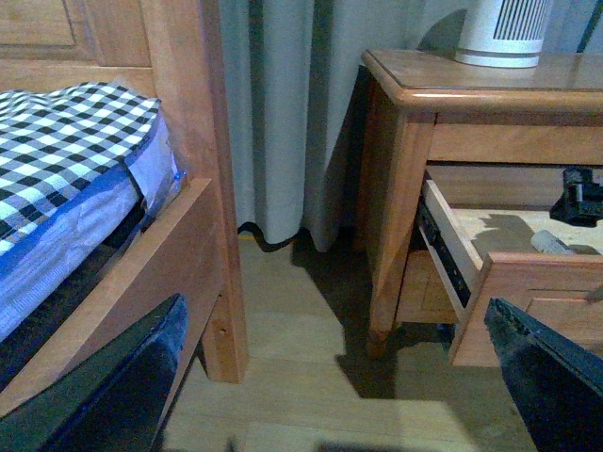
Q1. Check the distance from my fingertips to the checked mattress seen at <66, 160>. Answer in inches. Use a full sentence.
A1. The checked mattress seen at <66, 160> sits 9.8 inches from the gripper's fingertips.

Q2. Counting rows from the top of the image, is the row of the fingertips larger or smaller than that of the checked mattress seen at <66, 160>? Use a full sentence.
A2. The row number is larger for the fingertips.

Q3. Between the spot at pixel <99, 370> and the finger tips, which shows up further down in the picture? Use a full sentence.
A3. The spot at pixel <99, 370> is further down in the picture.

